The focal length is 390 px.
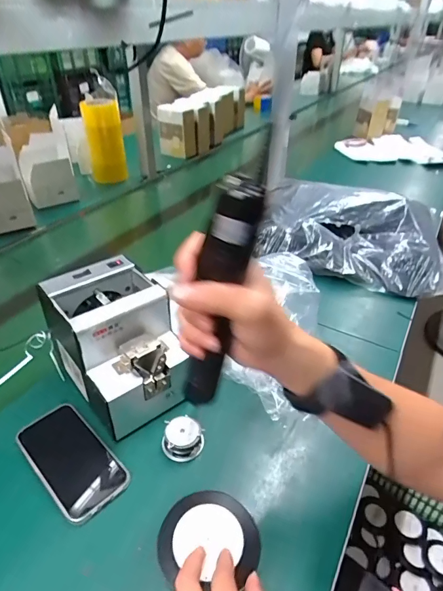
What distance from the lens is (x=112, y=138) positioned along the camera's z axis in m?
1.17

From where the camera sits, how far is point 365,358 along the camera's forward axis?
2.132 ft

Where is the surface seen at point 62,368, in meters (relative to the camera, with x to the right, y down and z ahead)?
(-0.230, 0.106, 0.566)

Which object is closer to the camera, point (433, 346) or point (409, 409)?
point (409, 409)

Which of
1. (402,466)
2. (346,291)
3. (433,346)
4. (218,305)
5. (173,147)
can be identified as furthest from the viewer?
(433,346)

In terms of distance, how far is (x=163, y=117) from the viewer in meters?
1.39

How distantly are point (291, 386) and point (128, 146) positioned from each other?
107.4cm

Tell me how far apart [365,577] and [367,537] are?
59.8 centimetres

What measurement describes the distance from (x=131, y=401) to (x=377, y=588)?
0.42 meters

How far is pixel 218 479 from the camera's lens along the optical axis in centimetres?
47.2

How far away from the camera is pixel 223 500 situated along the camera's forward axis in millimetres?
422

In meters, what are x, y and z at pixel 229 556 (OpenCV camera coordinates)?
(0.007, 0.248, 0.371)

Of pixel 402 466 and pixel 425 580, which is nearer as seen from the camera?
pixel 402 466

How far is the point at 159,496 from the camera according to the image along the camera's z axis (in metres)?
0.44

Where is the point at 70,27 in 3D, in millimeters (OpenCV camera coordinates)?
(-175, -311, 454)

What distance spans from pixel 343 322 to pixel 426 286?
0.19 meters

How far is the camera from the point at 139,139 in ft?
3.86

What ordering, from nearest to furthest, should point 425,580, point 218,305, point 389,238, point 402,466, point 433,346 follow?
point 218,305 → point 402,466 → point 389,238 → point 425,580 → point 433,346

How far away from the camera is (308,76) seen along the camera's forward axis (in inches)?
92.59

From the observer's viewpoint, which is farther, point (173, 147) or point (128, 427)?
point (173, 147)

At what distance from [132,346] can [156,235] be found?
2.784 feet

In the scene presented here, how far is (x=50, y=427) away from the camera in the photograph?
489mm

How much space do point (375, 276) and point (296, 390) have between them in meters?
0.49
